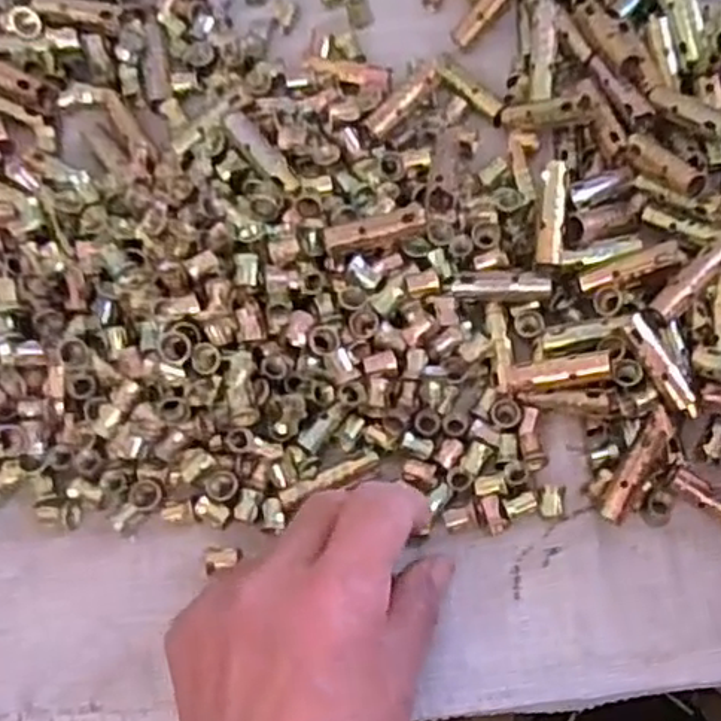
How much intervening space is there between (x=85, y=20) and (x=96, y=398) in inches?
7.06

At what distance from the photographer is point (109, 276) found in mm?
368

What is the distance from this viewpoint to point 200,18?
44.7 centimetres

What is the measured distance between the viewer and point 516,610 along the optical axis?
0.307 meters

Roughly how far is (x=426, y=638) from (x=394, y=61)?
0.267 meters

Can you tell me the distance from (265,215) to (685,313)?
0.572 feet

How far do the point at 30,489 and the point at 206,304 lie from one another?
9.9 cm

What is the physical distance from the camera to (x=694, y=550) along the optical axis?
12.03 inches

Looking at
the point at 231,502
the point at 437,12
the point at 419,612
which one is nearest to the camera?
the point at 419,612

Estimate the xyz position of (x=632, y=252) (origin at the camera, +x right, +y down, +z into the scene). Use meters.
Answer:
(0.110, -0.043, 0.342)

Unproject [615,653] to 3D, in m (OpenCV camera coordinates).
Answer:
(0.095, 0.110, 0.298)

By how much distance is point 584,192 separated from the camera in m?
0.356

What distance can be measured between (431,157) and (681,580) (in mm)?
203

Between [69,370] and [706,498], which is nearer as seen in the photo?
[706,498]

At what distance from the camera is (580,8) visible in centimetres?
39.7

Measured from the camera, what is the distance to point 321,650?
255 millimetres

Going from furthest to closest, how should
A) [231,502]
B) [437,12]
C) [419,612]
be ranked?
[437,12]
[231,502]
[419,612]

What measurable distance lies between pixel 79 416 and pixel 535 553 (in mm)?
187

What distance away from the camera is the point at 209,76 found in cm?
43.1

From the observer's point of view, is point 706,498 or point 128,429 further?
point 128,429

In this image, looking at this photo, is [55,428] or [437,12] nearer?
[55,428]

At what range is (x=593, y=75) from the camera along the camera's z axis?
1.273ft

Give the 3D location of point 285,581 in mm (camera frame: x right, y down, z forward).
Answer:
(-23, 69, 264)
